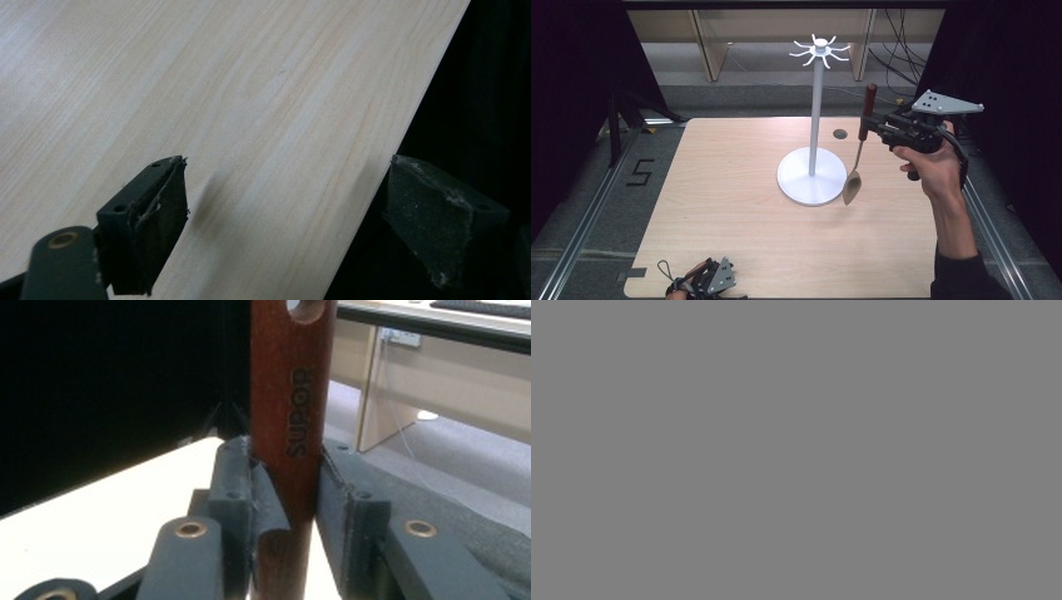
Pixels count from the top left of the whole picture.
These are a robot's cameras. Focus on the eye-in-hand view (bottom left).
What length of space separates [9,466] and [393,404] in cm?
169.9

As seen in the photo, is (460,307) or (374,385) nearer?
(460,307)

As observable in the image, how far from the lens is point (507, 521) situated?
158.3cm

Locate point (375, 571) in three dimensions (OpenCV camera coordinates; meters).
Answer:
(0.023, 0.025, 0.080)

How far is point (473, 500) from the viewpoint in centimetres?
169.0

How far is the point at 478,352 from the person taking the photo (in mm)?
1455

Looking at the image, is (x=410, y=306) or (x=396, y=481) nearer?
(x=410, y=306)

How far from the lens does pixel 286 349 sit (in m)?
0.082

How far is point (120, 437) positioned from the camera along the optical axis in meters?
1.287

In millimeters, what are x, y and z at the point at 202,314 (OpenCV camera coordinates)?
(-231, -491, 1363)

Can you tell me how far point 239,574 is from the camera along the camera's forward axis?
0.079m

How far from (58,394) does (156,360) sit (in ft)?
1.144

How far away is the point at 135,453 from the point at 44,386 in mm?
416

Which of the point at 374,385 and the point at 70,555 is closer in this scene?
the point at 70,555

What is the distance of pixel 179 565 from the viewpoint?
61 millimetres

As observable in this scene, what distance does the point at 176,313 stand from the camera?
1.277m

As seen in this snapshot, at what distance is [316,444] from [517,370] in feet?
5.246
